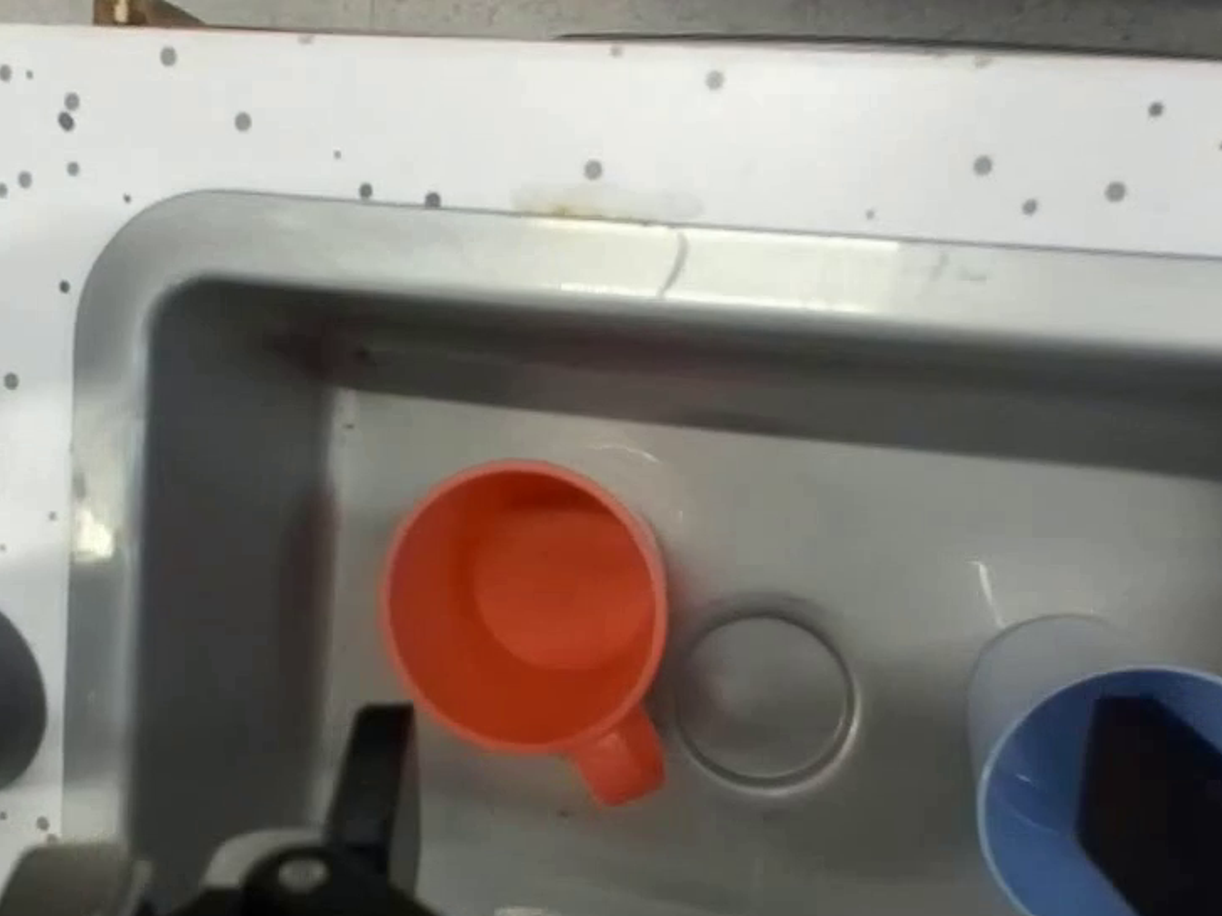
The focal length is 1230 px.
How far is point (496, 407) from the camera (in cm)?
28.3
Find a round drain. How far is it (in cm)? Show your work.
Position in the image: (760, 678)
Edge pixels: (674, 700), (853, 700)
Size in the image = 853 - 674 = 179 px
Actual size ≈ 4.0 cm
Distance = focal length * actual size / size in the image = 1230 * 4.0 / 179 = 27.5 cm
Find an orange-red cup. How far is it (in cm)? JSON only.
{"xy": [521, 568], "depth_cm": 28.3}
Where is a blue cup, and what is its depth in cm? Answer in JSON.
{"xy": [1007, 691], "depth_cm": 22.2}
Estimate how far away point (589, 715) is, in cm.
25.5
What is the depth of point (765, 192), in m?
0.194
